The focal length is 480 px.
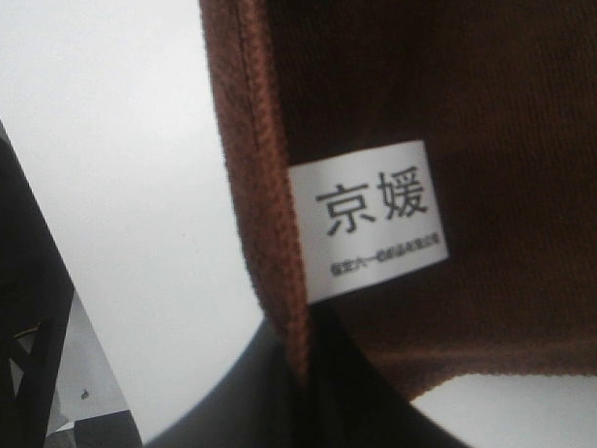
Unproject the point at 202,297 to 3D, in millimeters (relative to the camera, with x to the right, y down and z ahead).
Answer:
(-30, 23, 150)

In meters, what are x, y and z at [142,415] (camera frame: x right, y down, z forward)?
(-0.054, 0.067, 0.173)

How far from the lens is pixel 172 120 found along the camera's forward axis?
134 millimetres

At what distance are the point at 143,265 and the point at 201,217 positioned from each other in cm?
2.9

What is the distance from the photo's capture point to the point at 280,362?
8.7cm

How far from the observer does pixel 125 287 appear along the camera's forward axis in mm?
160

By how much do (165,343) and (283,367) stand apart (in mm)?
88

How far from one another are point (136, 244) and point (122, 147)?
3.1 centimetres

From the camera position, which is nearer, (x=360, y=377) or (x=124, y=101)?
(x=360, y=377)

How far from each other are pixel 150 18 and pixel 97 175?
5.1 cm

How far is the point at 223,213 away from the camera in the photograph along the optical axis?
5.41 inches

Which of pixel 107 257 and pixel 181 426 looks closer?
pixel 181 426

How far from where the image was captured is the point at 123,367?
168 millimetres

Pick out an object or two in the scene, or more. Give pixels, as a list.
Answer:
- white label (369, 219)

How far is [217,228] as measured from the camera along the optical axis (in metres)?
0.140

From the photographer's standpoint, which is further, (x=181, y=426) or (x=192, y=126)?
(x=192, y=126)

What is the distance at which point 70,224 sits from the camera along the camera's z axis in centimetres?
15.9

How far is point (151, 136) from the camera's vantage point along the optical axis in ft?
0.454
